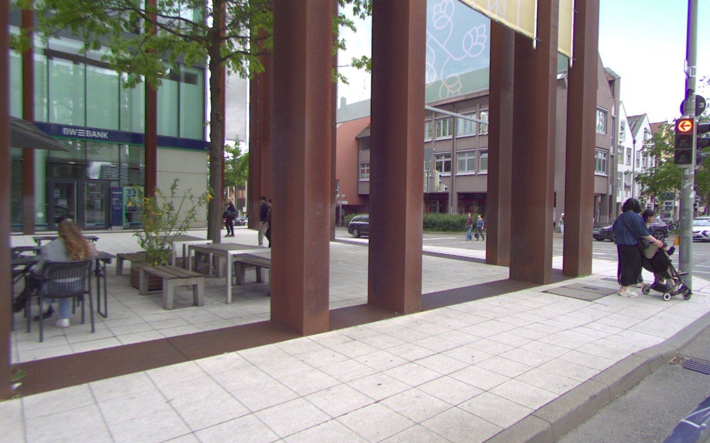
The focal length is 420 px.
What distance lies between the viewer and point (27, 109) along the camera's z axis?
1616 centimetres

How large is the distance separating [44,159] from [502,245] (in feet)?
62.8

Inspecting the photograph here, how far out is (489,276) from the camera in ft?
28.9

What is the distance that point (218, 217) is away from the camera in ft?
35.1

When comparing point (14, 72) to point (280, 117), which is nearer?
point (14, 72)

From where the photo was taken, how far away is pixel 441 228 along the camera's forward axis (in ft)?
117

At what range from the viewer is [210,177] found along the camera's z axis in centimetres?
1062

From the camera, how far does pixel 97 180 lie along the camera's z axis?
19.4 metres

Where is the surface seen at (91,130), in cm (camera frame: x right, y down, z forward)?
(-1194, -396, 1899)

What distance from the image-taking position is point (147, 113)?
18866 mm

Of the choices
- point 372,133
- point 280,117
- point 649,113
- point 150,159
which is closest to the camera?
point 280,117

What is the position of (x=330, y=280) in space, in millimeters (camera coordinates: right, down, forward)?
(-469, 1109, 8203)

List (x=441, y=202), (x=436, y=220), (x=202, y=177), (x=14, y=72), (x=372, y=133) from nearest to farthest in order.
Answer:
(x=14, y=72) → (x=372, y=133) → (x=202, y=177) → (x=436, y=220) → (x=441, y=202)

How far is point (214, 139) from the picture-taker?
1056 cm

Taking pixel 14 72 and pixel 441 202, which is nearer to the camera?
pixel 14 72

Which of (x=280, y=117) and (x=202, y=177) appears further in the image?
(x=202, y=177)

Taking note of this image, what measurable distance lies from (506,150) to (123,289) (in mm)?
9071

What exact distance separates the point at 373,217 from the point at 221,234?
6008 millimetres

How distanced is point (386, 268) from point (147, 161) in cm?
1674

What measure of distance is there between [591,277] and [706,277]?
2749 mm

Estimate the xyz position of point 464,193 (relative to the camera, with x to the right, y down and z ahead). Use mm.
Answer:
(11268, -2821, 42983)

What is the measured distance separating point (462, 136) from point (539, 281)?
110 feet

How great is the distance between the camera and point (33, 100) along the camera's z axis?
707 inches
